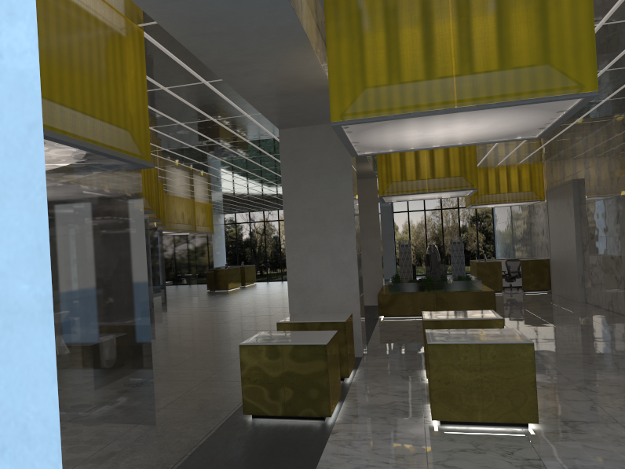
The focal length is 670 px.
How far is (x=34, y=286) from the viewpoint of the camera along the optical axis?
0.82m

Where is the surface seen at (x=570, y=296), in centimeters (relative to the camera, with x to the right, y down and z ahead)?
(977, 246, 2889)

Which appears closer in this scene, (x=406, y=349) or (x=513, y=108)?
(x=513, y=108)

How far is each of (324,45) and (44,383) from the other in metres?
11.2

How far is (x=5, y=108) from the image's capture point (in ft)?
2.72

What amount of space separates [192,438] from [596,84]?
21.8ft

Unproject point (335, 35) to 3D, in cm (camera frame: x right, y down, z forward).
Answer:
(28, -262, 922)

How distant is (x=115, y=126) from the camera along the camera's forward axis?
8600 mm

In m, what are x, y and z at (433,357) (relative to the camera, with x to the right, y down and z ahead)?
(1.57, 1.66, 9.58)

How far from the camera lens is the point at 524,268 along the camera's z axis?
3336cm

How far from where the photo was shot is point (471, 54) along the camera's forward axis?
9.00 meters

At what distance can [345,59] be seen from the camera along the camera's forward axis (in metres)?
9.20

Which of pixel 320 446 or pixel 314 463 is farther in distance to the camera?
pixel 320 446

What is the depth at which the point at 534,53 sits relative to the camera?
8904 millimetres

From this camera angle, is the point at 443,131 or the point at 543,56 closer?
the point at 543,56

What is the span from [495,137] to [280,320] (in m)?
4.93

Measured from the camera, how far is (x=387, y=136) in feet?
35.0

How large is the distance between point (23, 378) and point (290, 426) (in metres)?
9.19

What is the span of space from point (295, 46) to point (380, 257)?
2032 centimetres

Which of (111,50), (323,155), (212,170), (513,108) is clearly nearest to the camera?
(111,50)

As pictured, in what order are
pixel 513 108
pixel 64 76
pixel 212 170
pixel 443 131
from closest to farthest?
pixel 64 76, pixel 513 108, pixel 443 131, pixel 212 170

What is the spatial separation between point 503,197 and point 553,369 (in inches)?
818

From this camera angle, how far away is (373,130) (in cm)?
1005
